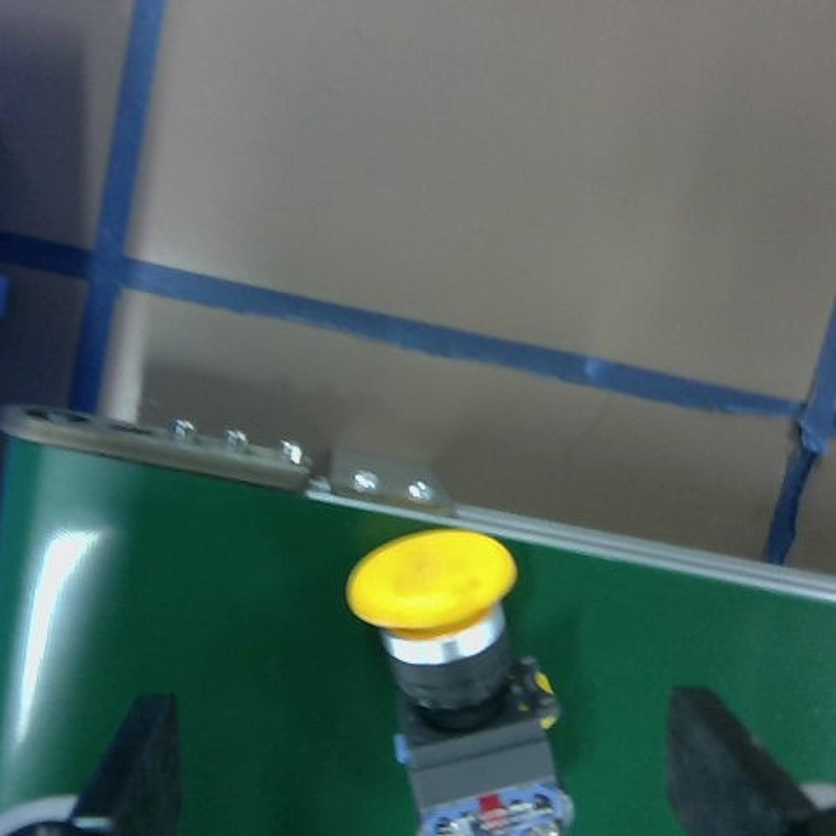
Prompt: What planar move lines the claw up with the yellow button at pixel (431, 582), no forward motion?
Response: right: 0.7 cm and up: 1.2 cm

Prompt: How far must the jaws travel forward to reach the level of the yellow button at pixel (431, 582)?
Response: 4.3 cm

